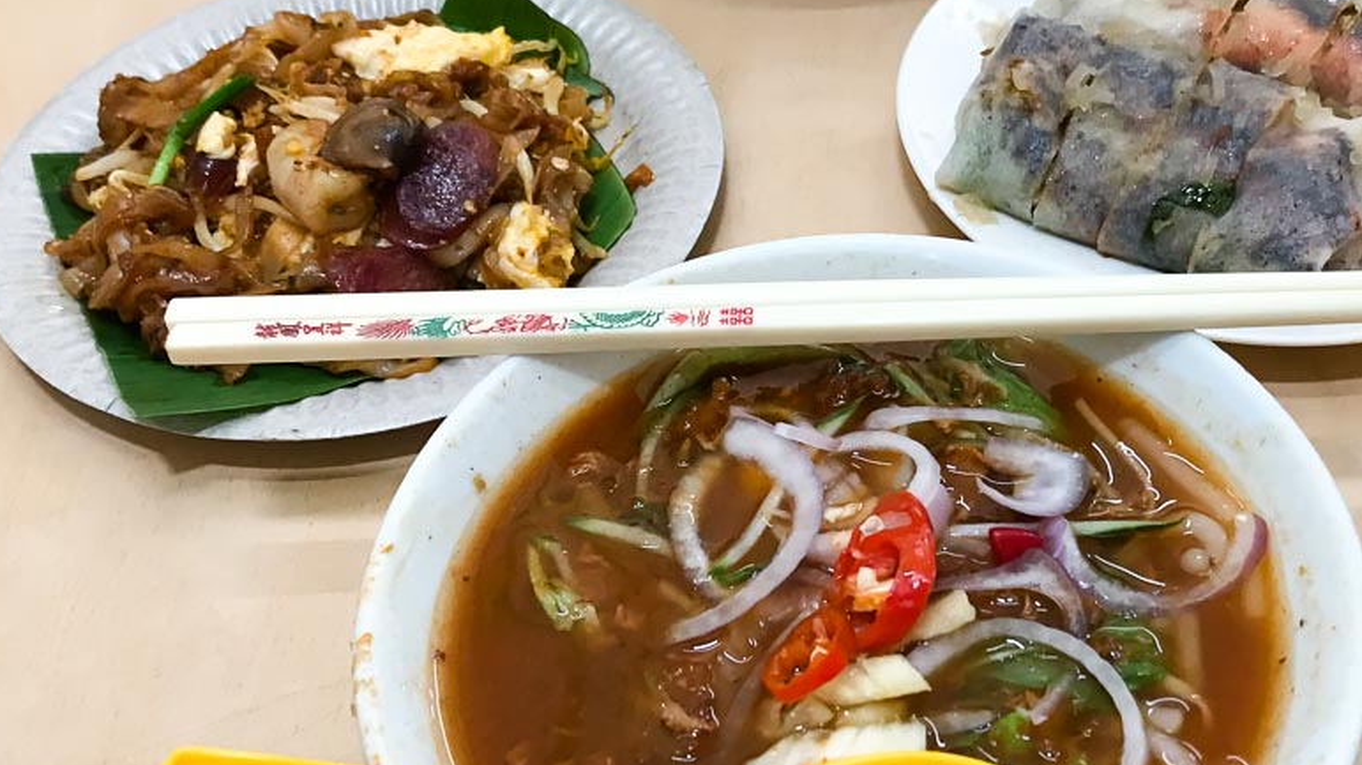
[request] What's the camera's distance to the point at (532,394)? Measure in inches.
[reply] 11.8 inches.
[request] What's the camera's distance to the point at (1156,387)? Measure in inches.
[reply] 12.1 inches.
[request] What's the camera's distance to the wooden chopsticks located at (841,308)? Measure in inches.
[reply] 11.8 inches.
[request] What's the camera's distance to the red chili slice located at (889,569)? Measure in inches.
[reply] 11.2 inches.
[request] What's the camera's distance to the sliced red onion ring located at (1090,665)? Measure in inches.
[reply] 11.0 inches.
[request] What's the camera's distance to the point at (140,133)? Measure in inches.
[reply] 15.6 inches.
